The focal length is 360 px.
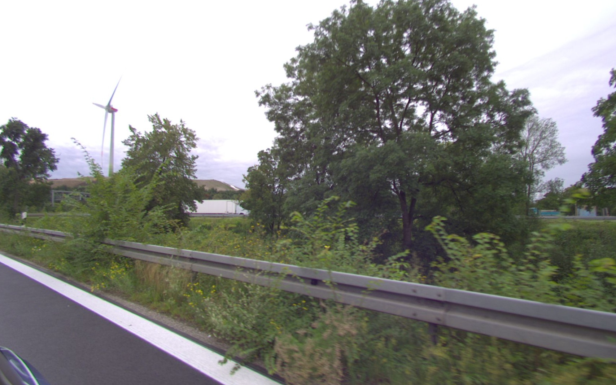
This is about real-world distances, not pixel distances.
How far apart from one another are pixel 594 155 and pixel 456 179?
18.8 feet

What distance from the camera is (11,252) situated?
11.5m

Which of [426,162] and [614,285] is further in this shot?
[614,285]

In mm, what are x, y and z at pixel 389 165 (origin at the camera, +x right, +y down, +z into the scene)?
(2780, -876, 12205)

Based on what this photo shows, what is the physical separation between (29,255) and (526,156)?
16.8 meters

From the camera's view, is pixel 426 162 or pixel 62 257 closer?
pixel 62 257

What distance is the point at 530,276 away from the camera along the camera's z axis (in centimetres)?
3998

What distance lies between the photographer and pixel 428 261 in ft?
52.1

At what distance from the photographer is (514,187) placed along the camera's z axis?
13243 mm

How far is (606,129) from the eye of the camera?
49.1ft

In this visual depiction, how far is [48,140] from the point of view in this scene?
39.0 meters

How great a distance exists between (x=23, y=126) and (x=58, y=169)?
6.21 meters

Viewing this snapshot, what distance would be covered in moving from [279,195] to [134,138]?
1721cm

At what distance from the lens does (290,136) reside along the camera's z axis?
2471 centimetres

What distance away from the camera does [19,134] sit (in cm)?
3916

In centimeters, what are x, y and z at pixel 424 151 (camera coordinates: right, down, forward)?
(414, -141, 1269)

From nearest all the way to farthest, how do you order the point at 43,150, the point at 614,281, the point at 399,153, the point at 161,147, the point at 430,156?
the point at 399,153, the point at 430,156, the point at 614,281, the point at 161,147, the point at 43,150

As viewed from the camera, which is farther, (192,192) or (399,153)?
(192,192)

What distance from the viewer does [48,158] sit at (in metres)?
38.3

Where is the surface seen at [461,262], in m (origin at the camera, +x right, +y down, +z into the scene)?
(6.92, 3.09, 15.98)

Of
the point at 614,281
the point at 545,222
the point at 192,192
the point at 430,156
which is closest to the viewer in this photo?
the point at 545,222

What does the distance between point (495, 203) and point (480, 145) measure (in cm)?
249

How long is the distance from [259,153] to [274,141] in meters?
18.8
